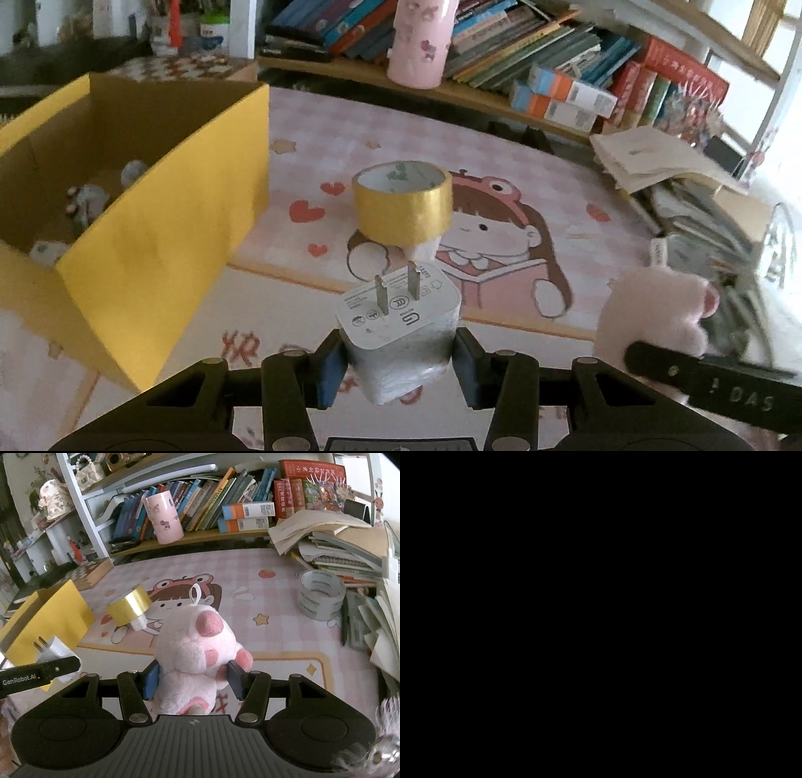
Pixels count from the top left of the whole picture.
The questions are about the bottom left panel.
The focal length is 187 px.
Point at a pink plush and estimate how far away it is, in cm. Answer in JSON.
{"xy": [197, 648], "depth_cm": 11.8}
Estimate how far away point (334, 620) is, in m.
0.229
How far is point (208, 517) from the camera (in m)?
0.521
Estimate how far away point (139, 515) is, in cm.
57.5
